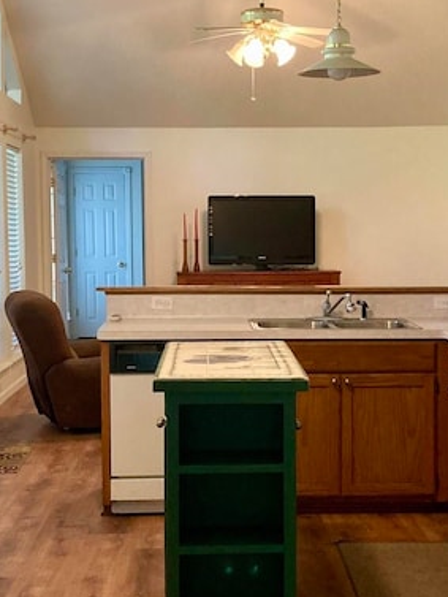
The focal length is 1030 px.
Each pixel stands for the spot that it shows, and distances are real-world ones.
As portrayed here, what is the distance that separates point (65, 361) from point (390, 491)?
9.11ft

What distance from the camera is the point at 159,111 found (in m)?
10.0

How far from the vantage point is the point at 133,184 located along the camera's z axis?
10.5 metres

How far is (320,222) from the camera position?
33.5ft

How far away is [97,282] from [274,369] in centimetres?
733

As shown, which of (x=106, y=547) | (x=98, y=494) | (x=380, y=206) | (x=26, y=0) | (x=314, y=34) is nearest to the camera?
(x=106, y=547)

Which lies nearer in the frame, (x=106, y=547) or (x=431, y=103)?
(x=106, y=547)

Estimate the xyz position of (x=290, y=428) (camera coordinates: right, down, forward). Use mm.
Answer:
(223, 435, 3441)

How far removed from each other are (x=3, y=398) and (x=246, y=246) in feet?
9.52

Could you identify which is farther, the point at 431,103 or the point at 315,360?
the point at 431,103

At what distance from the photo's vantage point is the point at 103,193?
10.6 m

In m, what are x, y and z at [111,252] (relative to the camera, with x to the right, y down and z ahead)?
(-1.14, -0.47, 10.61)

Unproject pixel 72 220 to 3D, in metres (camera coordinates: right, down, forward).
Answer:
(-1.55, -0.79, 10.64)

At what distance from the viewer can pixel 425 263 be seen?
33.7ft

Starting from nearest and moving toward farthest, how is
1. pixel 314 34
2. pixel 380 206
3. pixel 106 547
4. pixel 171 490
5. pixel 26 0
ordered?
pixel 171 490
pixel 106 547
pixel 314 34
pixel 26 0
pixel 380 206

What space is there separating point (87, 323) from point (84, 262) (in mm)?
645

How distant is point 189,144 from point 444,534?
6.29m

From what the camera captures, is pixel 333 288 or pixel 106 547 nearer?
pixel 106 547

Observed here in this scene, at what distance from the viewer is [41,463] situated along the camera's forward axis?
20.5 ft

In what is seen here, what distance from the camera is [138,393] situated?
5.04m

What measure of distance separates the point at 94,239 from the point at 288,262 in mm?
2056

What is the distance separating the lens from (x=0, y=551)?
4.59 metres

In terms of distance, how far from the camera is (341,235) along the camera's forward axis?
33.5ft
